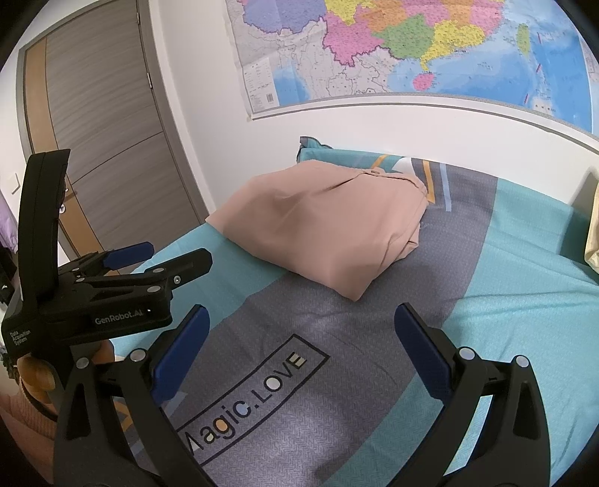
Estimate the real-world distance between the surface at (403, 136) and the surface at (133, 85). Answer: 1350 millimetres.
Which sits further from the lens, the surface at (190, 129) or the surface at (403, 136)? Answer: The surface at (190, 129).
Judging from the image, how far is the surface at (389, 373) from the surface at (190, 129)? Answer: 1330 millimetres.
what is distance of the surface at (409, 272) to the camera Answer: 203 millimetres.
Based on this photo, what's the distance between the surface at (368, 244) and the surface at (409, 272)? Answer: 52 millimetres.
distance from camera to the surface at (213, 351)? Answer: 176 millimetres.
